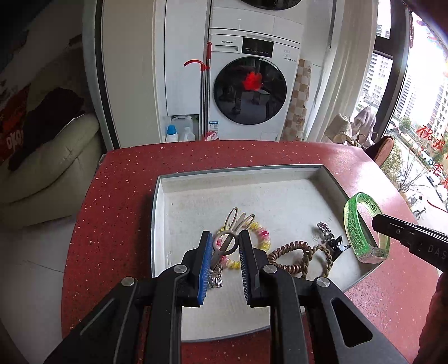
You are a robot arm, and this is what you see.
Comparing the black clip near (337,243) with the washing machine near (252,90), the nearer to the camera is the black clip.
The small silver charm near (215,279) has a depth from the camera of seventeen centimetres.
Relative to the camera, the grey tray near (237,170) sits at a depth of twenty-six centimetres.
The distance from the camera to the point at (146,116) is seventy-five centimetres.
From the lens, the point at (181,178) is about twenty-four centimetres away.
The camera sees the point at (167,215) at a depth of twenty-three centimetres.
